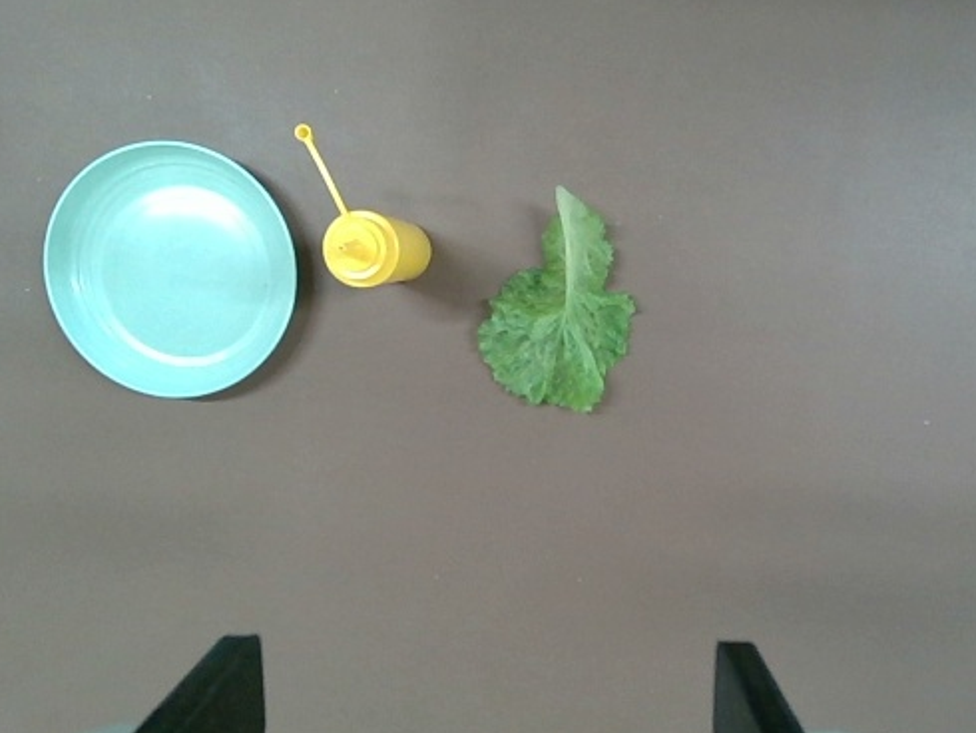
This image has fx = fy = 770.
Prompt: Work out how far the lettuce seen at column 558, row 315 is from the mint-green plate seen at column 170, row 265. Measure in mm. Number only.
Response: 313

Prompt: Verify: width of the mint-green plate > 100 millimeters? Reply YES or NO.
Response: YES

